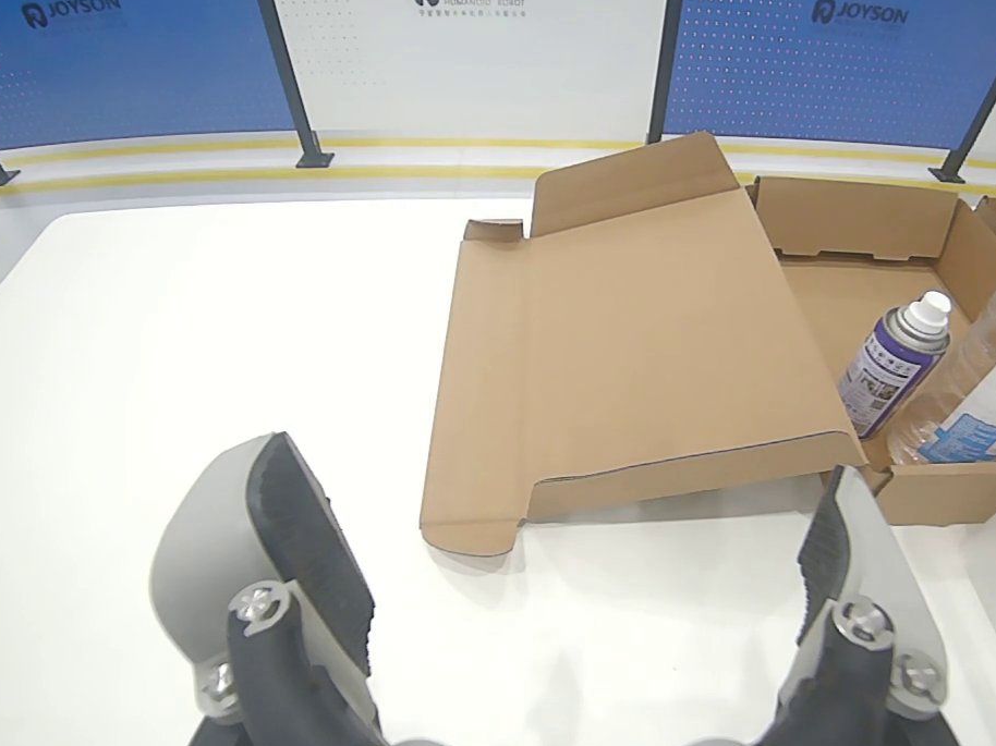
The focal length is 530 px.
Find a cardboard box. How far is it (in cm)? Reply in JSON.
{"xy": [632, 352], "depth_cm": 38.2}
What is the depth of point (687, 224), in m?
0.454
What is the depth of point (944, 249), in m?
0.498
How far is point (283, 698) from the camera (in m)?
0.072
